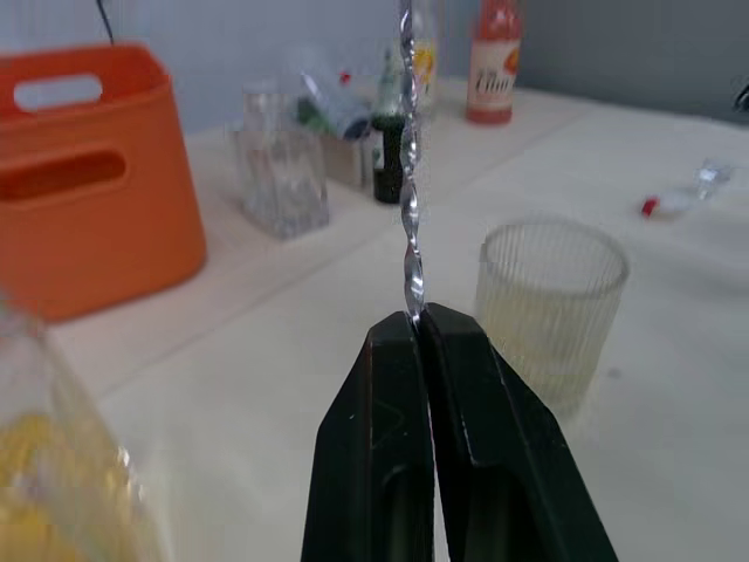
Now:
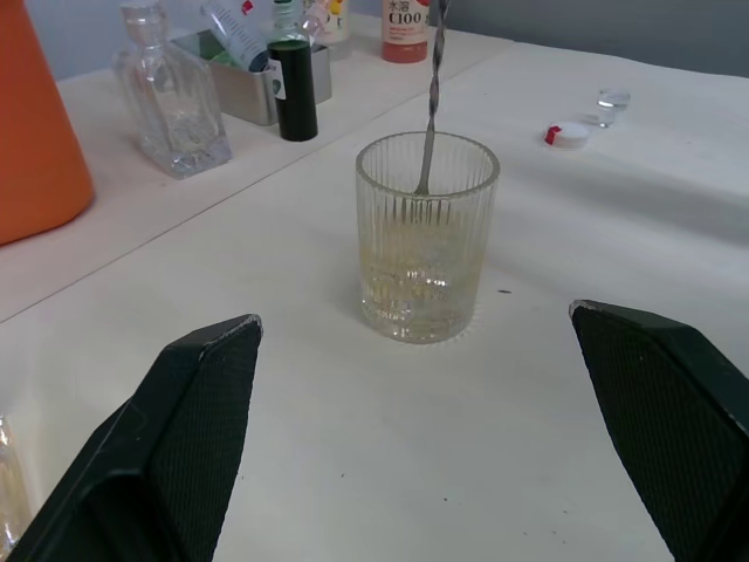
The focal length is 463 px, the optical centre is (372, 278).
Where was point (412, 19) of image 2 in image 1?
[499, 88]
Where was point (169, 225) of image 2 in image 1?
[274, 288]
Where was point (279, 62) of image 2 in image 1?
[379, 135]
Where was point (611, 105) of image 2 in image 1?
[712, 179]
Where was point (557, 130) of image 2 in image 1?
[655, 205]
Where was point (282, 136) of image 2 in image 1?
[375, 198]
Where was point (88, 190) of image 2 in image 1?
[202, 252]
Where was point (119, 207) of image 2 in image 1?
[227, 267]
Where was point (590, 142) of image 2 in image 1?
[689, 215]
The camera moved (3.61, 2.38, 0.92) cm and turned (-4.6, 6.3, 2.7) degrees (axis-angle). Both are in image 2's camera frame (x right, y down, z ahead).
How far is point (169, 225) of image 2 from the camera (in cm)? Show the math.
Same point in image 1: (274, 288)
Lens distortion: small
With the camera's turn undone = (274, 288) rotated by (4.6, -6.3, -2.7) degrees = (219, 256)
Parallax in x = 219 - 169 = 50 px
Pixels from centre = 219 - 372 = -153 px
Depth = (focal length * move right - pixels from centre * move ahead) / parallax = (463 * 3.61 - (-153) * 0.92) / 50 = (1671.43 - (-140.76)) / 50 = 1812.19 / 50 = 36.2 cm
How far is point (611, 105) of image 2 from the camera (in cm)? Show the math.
Same point in image 1: (712, 179)
Lens distortion: too large to triangulate
Estimated depth ≈ 44.9 cm
